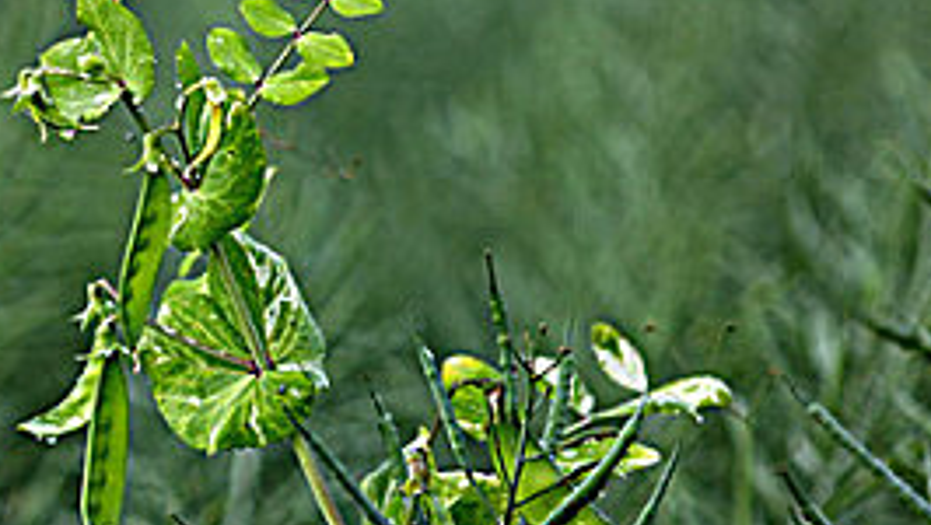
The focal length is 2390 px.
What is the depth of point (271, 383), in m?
0.667
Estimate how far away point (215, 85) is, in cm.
68.0
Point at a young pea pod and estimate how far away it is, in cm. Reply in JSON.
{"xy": [106, 456], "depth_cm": 67.3}
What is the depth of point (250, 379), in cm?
67.1
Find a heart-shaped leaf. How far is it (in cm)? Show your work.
Location: (225, 355)
Endpoints: (218, 449), (253, 243)
Apparent size = √((253 − 218)² + (449 − 243)²) = 209 px
Actual size ≈ 5.9 cm
Distance = focal length × actual size / apparent size = 2390 × 5.9 / 209 = 67.5 cm
